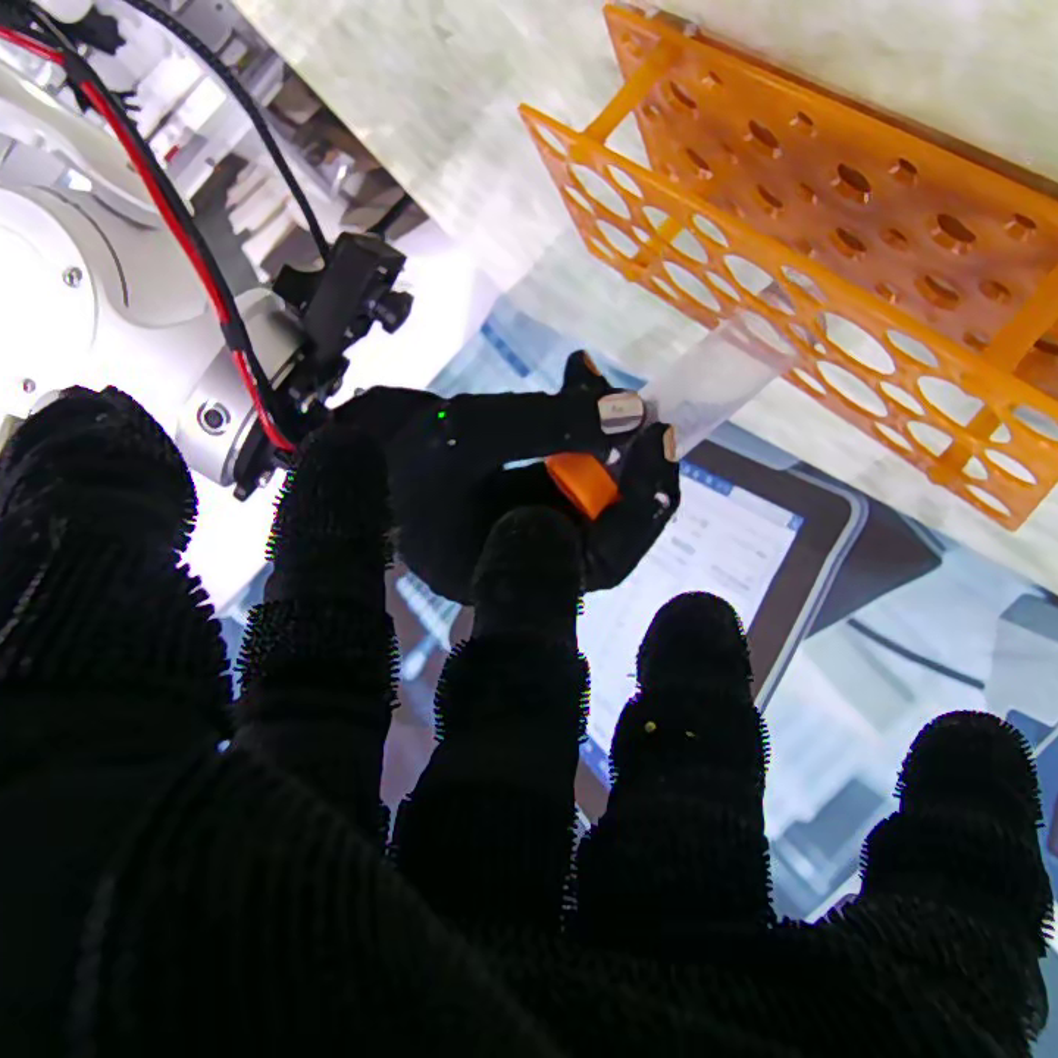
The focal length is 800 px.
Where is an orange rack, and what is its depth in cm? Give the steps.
Position in the image: (973, 313)
Edges: (774, 355), (917, 129)
Apparent size = √((917 - 774)² + (355 - 129)²) = 267 px
Actual size ≈ 8.3 cm
Distance from the camera = focal length × actual size / apparent size = 800 × 8.3 / 267 = 24.9 cm
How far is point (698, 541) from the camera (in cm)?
82.4
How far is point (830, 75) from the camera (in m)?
0.239
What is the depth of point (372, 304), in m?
0.304
